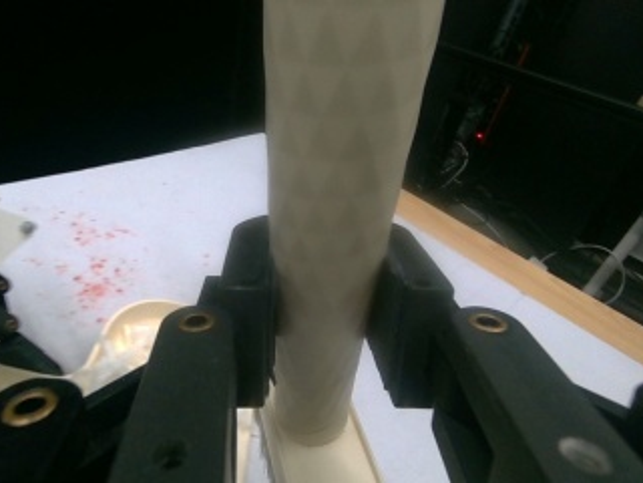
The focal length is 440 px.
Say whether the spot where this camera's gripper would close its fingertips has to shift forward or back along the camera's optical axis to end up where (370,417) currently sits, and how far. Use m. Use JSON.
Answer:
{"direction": "forward", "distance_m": 0.176}

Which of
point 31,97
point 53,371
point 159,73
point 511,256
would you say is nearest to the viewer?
point 53,371

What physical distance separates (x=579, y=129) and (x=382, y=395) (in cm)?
154.5

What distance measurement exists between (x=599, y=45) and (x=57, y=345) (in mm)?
1769

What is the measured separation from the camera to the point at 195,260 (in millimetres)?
376

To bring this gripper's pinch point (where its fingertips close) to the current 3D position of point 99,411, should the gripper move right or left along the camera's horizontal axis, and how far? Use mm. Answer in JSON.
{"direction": "left", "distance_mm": 31}

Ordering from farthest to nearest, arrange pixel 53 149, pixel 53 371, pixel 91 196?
pixel 53 149, pixel 91 196, pixel 53 371

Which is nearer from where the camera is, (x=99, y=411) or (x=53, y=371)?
(x=99, y=411)

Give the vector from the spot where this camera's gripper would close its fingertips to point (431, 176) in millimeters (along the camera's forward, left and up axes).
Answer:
(1701, -439, 271)

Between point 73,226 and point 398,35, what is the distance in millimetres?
394

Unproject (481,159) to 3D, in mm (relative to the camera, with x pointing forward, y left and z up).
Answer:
(1896, -664, 342)

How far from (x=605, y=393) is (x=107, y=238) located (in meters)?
0.425

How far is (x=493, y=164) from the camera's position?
1868 millimetres

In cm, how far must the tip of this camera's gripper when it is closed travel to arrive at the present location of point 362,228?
3.8

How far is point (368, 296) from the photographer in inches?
3.56

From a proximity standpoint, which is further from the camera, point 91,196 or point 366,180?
point 91,196

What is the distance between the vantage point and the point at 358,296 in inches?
3.46

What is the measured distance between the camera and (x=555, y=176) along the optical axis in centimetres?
163.3

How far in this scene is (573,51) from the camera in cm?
156.8

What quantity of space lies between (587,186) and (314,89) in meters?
1.726

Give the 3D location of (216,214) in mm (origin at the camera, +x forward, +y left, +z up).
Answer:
(439, 108, 28)

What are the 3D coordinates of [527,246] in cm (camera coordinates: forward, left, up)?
(173.2, -77.7, -1.9)

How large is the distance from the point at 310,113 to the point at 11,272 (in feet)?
1.148

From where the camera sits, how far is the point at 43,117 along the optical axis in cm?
82.5

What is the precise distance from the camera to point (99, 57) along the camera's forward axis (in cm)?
85.6

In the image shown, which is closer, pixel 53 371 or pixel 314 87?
pixel 314 87

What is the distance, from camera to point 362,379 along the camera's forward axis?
0.312m
